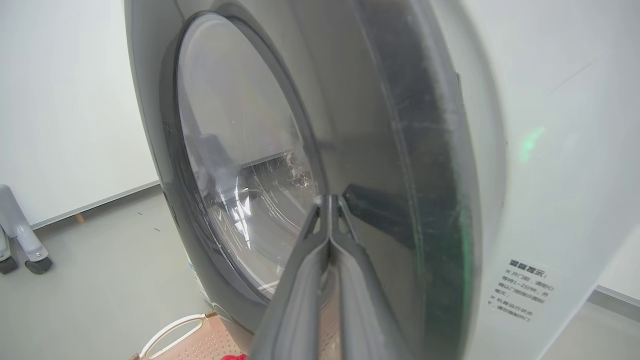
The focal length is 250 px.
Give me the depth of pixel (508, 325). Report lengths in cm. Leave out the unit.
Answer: 15.8
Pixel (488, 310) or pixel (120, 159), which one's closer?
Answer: pixel (488, 310)
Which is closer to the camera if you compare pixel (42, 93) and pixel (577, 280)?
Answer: pixel (577, 280)
